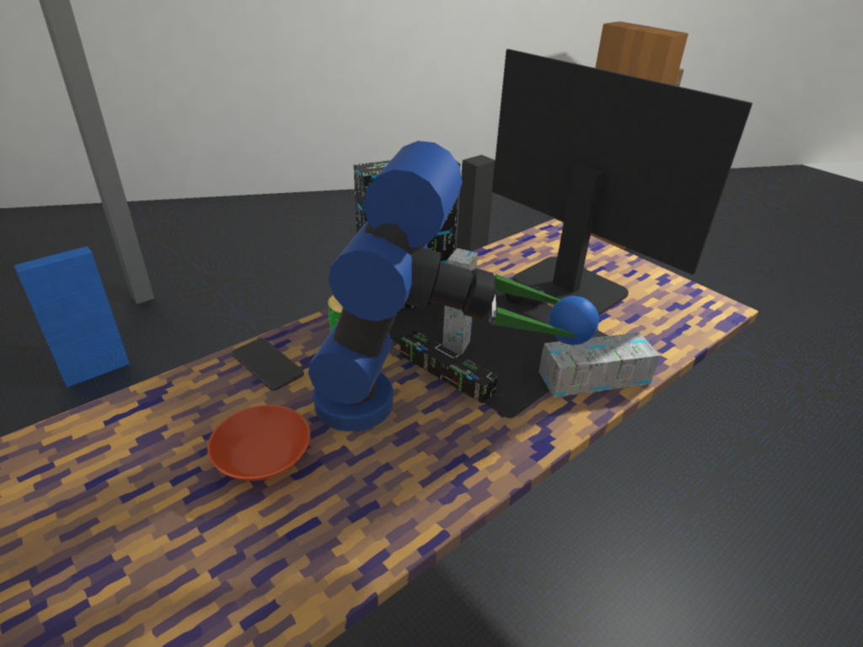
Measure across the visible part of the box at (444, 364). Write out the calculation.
True span ~ 20.0 cm
Endpoints: (400, 340), (494, 392)
Apparent span = sqrt((494 - 400)**2 + (392 - 340)**2) = 107 px
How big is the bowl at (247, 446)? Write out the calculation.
True span ~ 14.7 cm
Endpoints: (210, 459), (308, 426)
Apparent span = sqrt((308 - 210)**2 + (459 - 426)**2) = 103 px
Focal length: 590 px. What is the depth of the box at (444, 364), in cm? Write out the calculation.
Depth = focal length * true span / apparent span = 590 * 20.0 / 107 = 110.3 cm
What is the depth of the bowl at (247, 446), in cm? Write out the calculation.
Depth = focal length * true span / apparent span = 590 * 14.7 / 103 = 84.2 cm
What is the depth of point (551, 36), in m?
3.602
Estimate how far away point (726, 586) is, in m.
1.657
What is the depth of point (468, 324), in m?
1.098
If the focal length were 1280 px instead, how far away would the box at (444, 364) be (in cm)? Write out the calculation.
Depth = focal length * true span / apparent span = 1280 * 20.0 / 107 = 239.3 cm
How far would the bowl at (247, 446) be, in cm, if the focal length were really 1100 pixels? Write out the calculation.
Depth = focal length * true span / apparent span = 1100 * 14.7 / 103 = 157.0 cm
